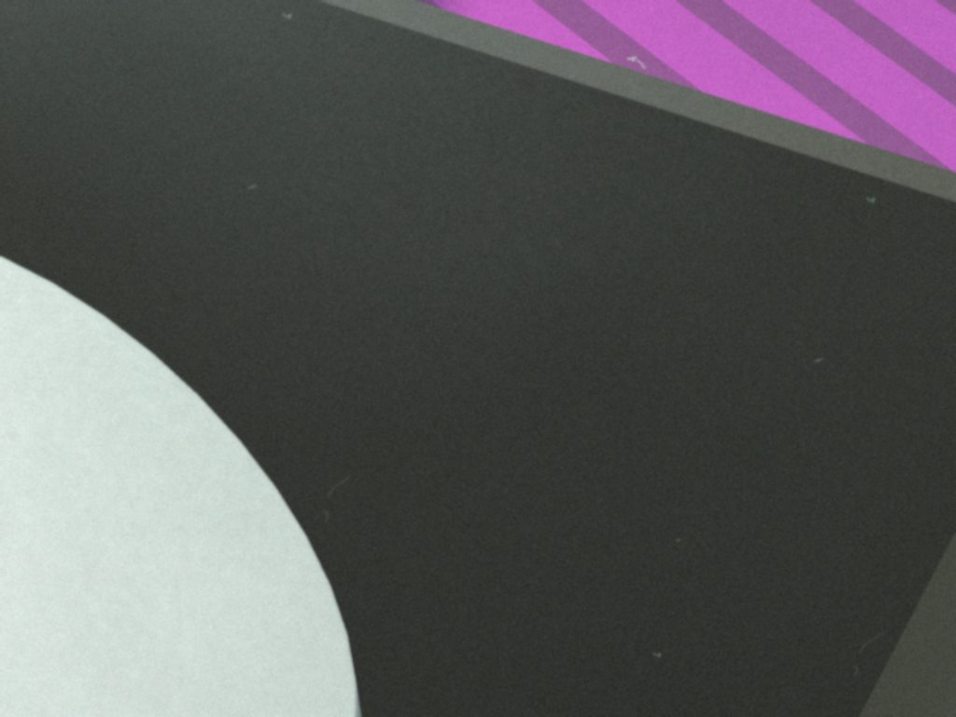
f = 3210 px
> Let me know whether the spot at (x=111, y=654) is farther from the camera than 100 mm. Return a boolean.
true
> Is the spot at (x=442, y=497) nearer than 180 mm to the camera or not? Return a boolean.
false
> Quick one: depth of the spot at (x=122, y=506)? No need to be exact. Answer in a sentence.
It's 324 mm away.
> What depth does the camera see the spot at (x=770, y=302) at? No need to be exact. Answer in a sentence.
Its depth is about 401 mm.
